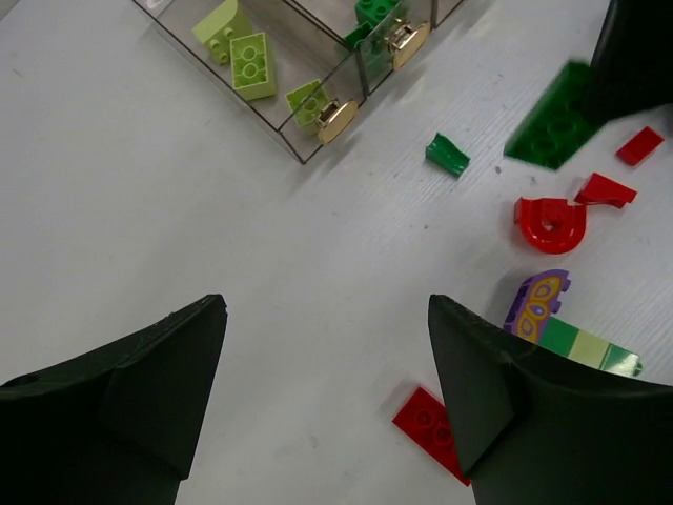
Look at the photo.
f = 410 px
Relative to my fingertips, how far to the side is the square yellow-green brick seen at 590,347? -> Right: 0.166 metres.
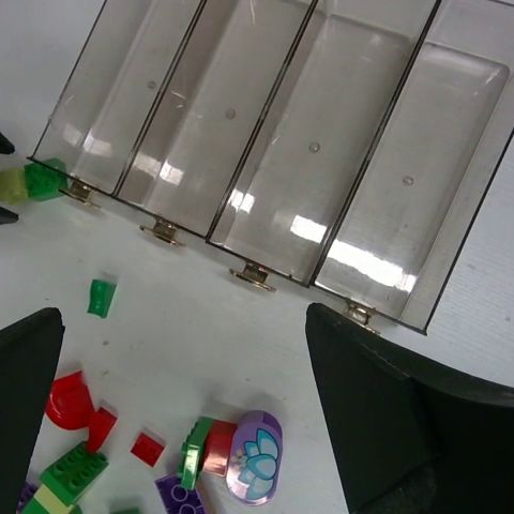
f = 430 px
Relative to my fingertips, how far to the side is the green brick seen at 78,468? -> Left: 0.091 metres.
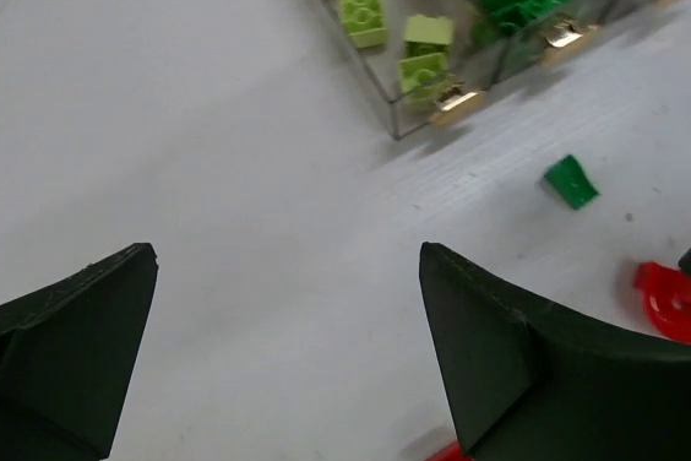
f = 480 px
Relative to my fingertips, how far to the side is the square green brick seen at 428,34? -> Right: 0.092 metres.
